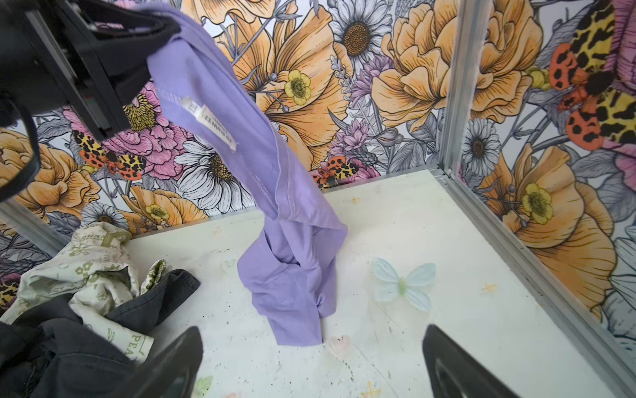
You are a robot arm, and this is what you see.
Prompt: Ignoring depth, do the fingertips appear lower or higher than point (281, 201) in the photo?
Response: lower

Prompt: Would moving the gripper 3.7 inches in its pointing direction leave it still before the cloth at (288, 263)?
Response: yes

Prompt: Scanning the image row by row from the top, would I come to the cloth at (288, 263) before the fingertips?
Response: yes

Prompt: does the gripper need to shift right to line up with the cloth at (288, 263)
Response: no

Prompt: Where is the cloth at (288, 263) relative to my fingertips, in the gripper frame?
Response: 1.3 inches left, 5.7 inches down and 8.7 inches forward

